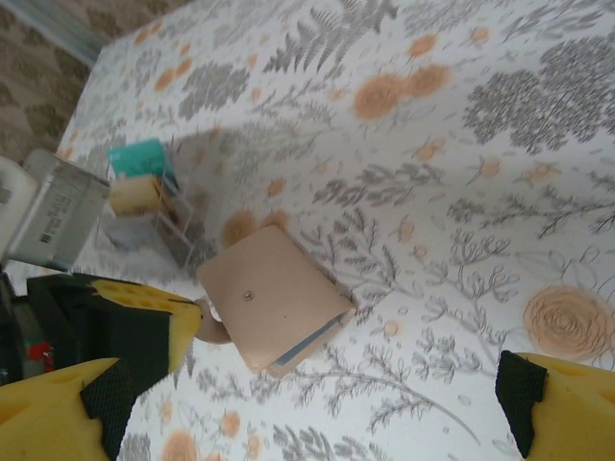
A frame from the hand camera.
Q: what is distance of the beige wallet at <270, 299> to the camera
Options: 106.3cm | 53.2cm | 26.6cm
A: 26.6cm
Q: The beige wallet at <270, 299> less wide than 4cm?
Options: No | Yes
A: No
